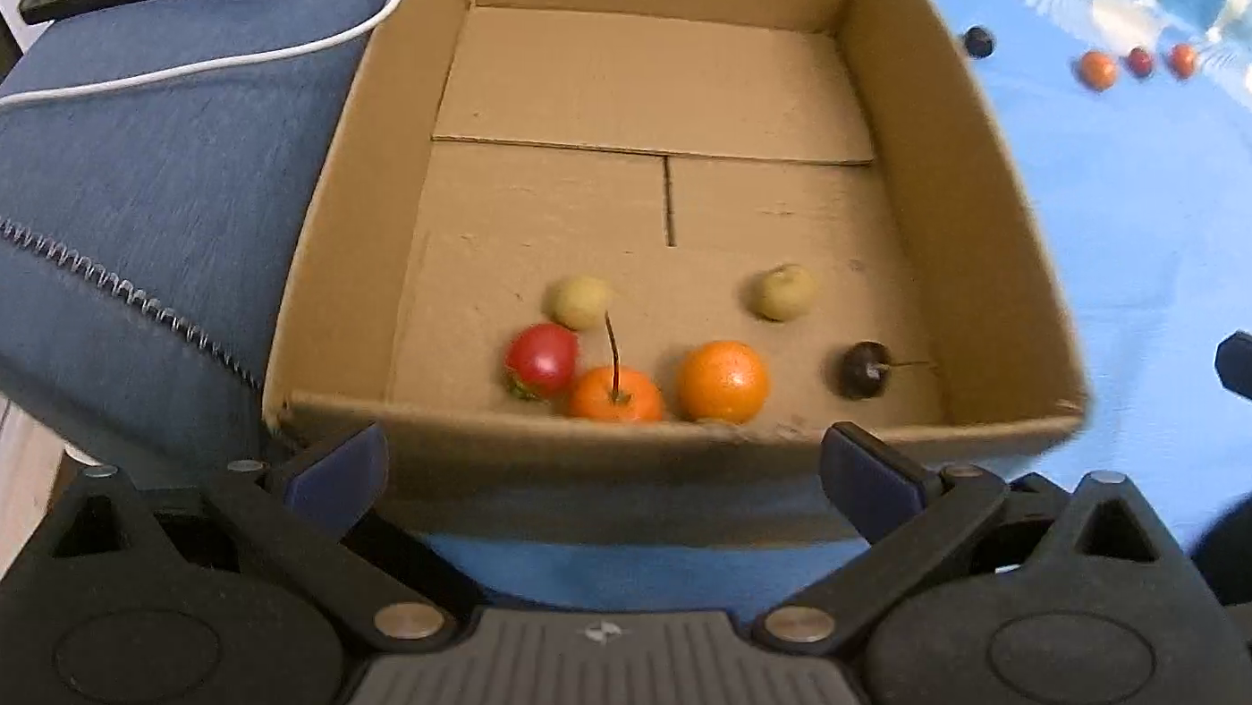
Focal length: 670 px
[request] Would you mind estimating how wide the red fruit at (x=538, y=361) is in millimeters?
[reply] Around 30 mm across.
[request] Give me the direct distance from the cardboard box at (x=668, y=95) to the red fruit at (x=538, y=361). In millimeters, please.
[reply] About 206 mm, straight-line.
